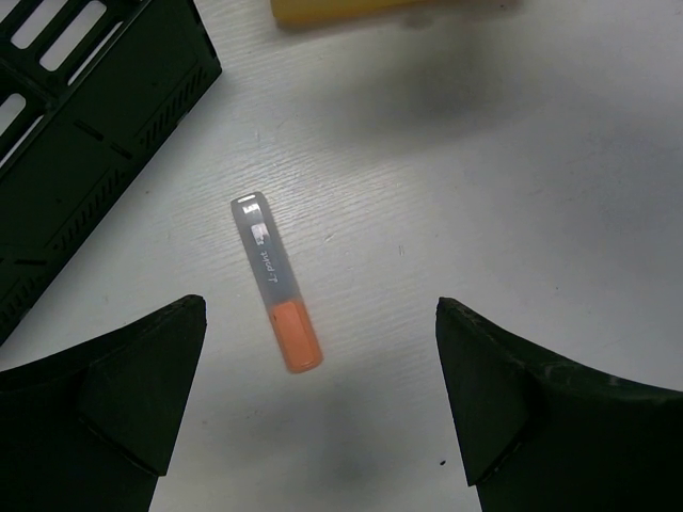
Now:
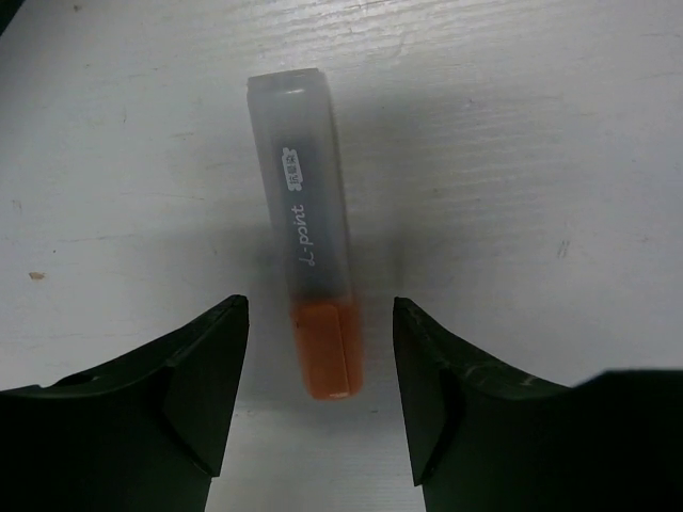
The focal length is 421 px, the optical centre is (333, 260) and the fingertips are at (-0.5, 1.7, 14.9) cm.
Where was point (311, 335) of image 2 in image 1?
[282, 323]
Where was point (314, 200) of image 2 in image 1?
[271, 247]
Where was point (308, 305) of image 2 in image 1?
[277, 304]
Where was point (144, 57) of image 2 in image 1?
[179, 205]
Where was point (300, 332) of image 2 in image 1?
[276, 324]
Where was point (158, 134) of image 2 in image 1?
[187, 240]
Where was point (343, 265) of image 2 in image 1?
[293, 282]
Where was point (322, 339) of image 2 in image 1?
[290, 325]
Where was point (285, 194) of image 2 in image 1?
[256, 247]
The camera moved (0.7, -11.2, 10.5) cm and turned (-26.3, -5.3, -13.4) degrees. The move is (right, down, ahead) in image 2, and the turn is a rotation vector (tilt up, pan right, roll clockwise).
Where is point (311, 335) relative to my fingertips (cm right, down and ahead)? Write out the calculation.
Same point in image 1: (282, 323)
Lens distortion: small
With the camera's turn undone = (282, 323) rotated by (26.3, 5.3, 13.4) degrees = (330, 117)
Parallax in y = 117 - 335 = -218 px
Pixels from centre = 117 - 260 = -143 px
Depth = (focal length * move down - pixels from centre * move ahead) / parallax = (421 * (-11.2) - (-143) * 10.5) / (-218) = (-4715.2 - (-1501.5)) / (-218) = -3213.7 / (-218) = 14.7 cm
Right of the camera = (x - centre x) * depth / focal length = (311 - 333) * 14.7 / 421 = -0.8 cm
Down from the camera = (y - centre y) * depth / focal length = (335 - 260) * 14.7 / 421 = 2.6 cm
From the fingertips = (right, down, depth) - fingertips = (-0.8, 2.6, 14.7) - (-0.5, 1.7, 14.9) = (-0.3, 0.9, -0.2) cm
Between the fingers? yes
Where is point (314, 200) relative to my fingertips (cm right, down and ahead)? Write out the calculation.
Same point in image 1: (271, 247)
Lens distortion: small
With the camera's turn undone = (271, 247) rotated by (26.3, 5.3, 13.4) degrees = (335, 26)
Parallax in y = 26 - 200 = -174 px
Pixels from centre = 26 - 260 = -234 px
Depth = (focal length * move down - pixels from centre * move ahead) / parallax = (421 * (-11.2) - (-234) * 10.5) / (-174) = (-4715.2 - (-2457)) / (-174) = -2258.2 / (-174) = 13.0 cm
Right of the camera = (x - centre x) * depth / focal length = (314 - 333) * 13.0 / 421 = -0.6 cm
Down from the camera = (y - centre y) * depth / focal length = (200 - 260) * 13.0 / 421 = -1.9 cm
From the fingertips = (right, down, depth) - fingertips = (-0.6, -1.9, 13.0) - (-0.5, 1.7, 14.9) = (-0.1, -3.6, -1.9) cm
Between the fingers? no
